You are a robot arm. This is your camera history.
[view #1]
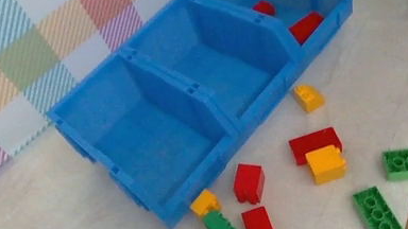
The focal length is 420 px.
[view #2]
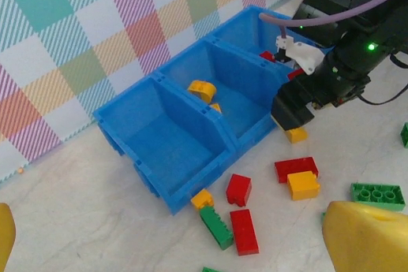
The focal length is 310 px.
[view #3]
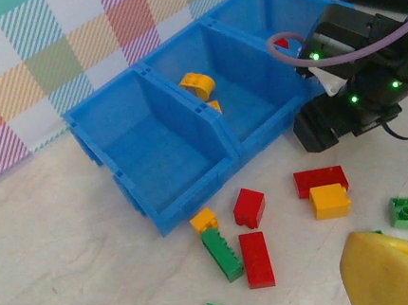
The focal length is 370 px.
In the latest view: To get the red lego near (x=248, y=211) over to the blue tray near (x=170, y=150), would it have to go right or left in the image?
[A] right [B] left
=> [B] left
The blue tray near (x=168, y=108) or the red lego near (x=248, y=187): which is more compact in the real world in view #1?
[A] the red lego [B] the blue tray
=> [A] the red lego
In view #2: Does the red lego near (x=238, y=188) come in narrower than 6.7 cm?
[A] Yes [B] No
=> [A] Yes
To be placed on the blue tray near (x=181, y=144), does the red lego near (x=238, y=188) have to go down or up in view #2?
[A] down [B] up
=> [B] up
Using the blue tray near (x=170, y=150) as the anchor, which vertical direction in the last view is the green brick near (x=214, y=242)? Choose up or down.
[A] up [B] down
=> [B] down
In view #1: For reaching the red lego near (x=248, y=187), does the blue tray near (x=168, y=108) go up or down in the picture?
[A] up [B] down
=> [B] down
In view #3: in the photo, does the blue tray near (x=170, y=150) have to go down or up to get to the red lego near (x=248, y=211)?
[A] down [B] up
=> [A] down
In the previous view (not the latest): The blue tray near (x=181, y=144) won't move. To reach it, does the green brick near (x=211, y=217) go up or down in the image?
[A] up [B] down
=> [A] up
